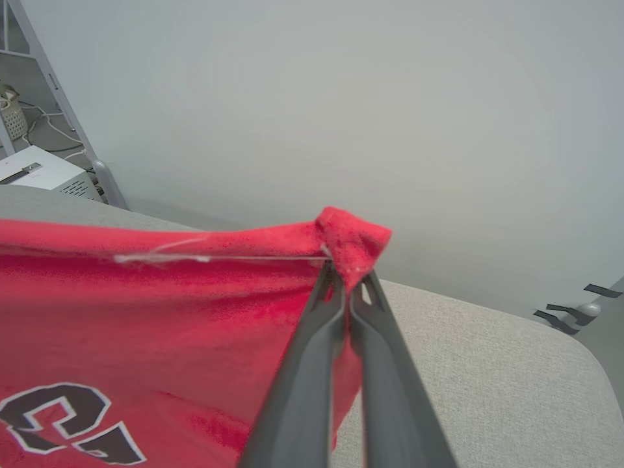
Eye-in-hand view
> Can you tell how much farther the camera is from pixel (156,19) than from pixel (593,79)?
149 millimeters
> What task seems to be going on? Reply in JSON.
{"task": "gripping and lifting or folding a piece of red fabric"}
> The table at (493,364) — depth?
373 millimeters
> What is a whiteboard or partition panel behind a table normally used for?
A panel like that is normally used to divide up a space or to give a surface for writing.
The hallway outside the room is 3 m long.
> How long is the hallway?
The hallway is 3 m long.
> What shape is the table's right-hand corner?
The table's right-hand corner is rounded.
